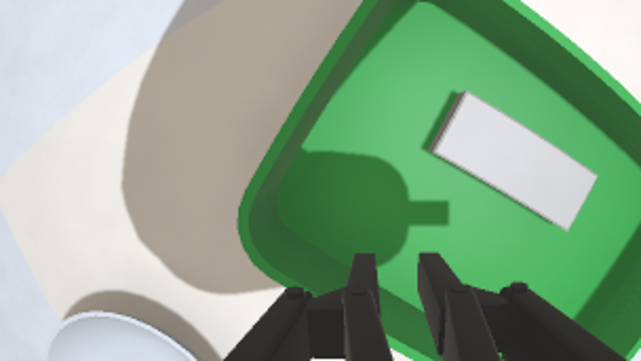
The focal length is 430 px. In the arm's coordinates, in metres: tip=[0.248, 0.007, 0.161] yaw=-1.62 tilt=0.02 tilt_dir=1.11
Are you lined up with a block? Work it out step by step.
Block: pixel (513, 159)
Spot straight below the gripper: (386, 213)
Gap right in the picture ~ 0.062 m
Gap up in the picture ~ 0.031 m
Picture right, in the arm's axes = (cos(yaw), sin(yaw)) = (cos(-1.62), sin(-1.62)) = (-0.049, -0.999)
Picture up, in the arm's axes = (-sin(yaw), cos(yaw)) = (0.999, -0.049)
Move = gap right * picture right + gap up * picture up = 0.062 * (-0.049, -0.999) + 0.031 * (0.999, -0.049) = (0.028, -0.063) m
Target = tip + move = (0.248, 0.007) + (0.028, -0.063) = (0.276, -0.056) m
Length of the move = sqrt(0.028**2 + (-0.063)**2) = 0.069 m
Lined up (within 0.02 m)? 0.069 >= 0.02, so no
